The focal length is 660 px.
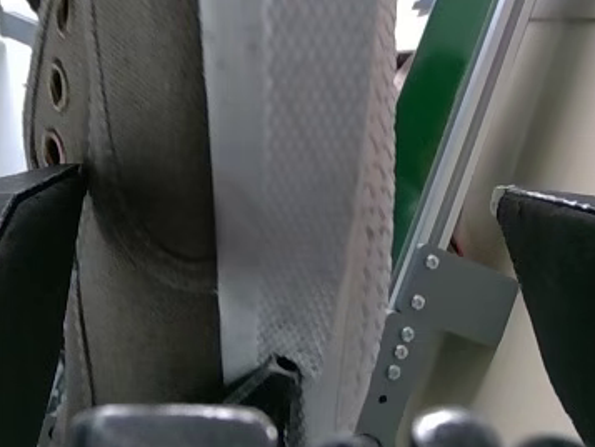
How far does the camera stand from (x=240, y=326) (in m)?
0.088

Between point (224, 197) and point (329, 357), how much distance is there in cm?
2.9

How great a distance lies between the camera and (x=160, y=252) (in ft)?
0.317

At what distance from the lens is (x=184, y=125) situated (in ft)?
0.292

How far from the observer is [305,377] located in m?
0.091

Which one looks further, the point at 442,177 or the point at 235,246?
the point at 442,177

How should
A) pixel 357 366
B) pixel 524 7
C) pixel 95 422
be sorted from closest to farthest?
1. pixel 95 422
2. pixel 357 366
3. pixel 524 7

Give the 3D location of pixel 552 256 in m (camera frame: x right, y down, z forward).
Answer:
(0.035, 0.004, 0.094)

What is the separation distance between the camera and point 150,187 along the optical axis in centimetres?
9.5

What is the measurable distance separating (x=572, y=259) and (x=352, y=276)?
28mm

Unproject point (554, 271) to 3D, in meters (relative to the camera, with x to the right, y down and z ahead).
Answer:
(0.035, 0.006, 0.093)

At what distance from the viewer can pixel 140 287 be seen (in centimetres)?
10.2

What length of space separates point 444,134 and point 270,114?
253 mm

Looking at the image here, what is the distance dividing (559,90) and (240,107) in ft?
1.272

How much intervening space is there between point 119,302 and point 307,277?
0.040 metres

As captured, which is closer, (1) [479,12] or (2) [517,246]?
(2) [517,246]

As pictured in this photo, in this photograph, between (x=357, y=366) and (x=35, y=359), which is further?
(x=357, y=366)

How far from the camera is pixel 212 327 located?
3.82 inches

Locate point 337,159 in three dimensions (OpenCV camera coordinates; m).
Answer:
(0.005, -0.007, 0.076)

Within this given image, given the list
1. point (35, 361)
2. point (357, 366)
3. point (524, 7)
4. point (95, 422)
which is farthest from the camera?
point (524, 7)

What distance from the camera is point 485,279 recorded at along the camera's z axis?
0.376 meters

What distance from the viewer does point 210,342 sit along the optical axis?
0.098 meters
